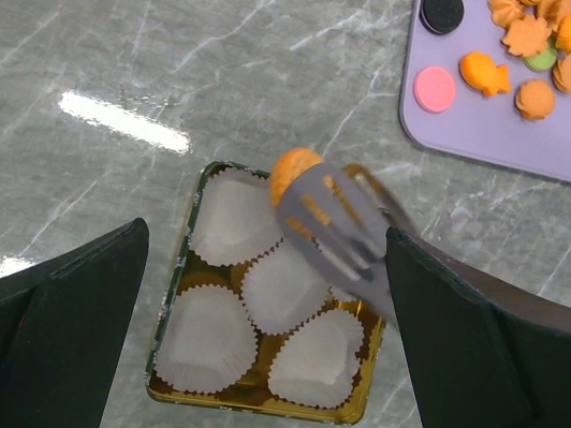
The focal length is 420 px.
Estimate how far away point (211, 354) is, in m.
0.325
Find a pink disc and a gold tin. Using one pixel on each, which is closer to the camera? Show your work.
Pink disc: at (435, 85), depth ≈ 40.3 cm
Gold tin: at (248, 395), depth ≈ 33.1 cm
Compare the depths: 33.1 < 40.3
Closer to the camera: gold tin
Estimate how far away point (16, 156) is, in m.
0.305
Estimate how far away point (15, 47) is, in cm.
30.6
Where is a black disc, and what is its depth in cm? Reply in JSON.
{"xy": [441, 10], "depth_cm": 40.0}
